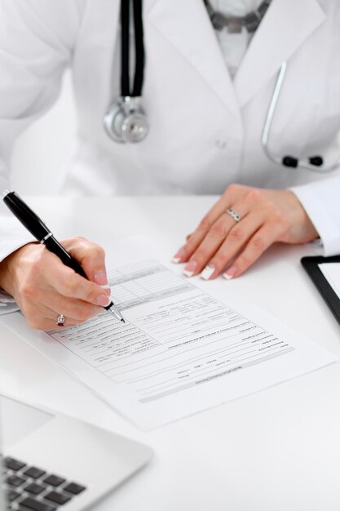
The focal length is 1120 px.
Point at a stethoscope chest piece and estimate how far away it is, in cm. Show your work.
Pixel: (126, 121)
Edges: (123, 96), (129, 142)
Apparent span = √((129 - 123)² + (142 - 96)²) = 46 px
Actual span ≈ 5.2 cm
Distance = focal length × actual span / apparent span = 1120 × 5.2 / 46 = 126.6 cm
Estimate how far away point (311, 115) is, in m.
1.31
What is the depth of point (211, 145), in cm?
131.4
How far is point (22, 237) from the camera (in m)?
1.04
